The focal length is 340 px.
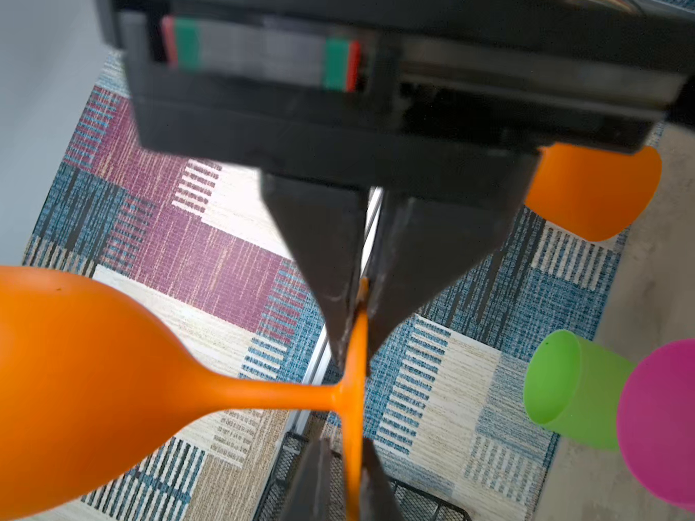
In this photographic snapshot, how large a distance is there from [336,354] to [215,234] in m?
0.536

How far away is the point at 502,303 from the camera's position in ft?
1.909

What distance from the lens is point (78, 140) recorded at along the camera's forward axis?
0.607 m

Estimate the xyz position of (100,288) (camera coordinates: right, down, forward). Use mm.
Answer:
(-85, 9, 118)

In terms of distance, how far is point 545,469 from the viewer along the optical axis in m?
0.548

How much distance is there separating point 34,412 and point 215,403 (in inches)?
1.97

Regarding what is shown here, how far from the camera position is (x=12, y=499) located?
3.95 inches

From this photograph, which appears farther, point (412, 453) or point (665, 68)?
point (412, 453)

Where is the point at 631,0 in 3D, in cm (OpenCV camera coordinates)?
(46.5, -39.8, 57.2)

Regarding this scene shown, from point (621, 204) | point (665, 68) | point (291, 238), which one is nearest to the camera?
point (665, 68)

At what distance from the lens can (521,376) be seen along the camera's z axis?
1.863ft

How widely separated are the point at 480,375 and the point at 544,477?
170 mm

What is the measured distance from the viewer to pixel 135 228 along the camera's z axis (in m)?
0.595

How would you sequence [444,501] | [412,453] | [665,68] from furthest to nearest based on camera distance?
[412,453] > [444,501] > [665,68]

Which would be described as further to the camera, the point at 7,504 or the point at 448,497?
the point at 448,497

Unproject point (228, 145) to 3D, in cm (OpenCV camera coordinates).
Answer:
(-1.9, -1.7, 5.4)

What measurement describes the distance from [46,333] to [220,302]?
50.5 cm

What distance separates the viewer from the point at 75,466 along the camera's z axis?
105mm

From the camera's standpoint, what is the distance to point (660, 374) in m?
0.220

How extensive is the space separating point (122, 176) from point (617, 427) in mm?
724

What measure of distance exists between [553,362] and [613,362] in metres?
0.062

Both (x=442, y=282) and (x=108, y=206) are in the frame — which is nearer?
(x=442, y=282)

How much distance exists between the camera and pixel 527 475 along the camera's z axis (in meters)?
0.550
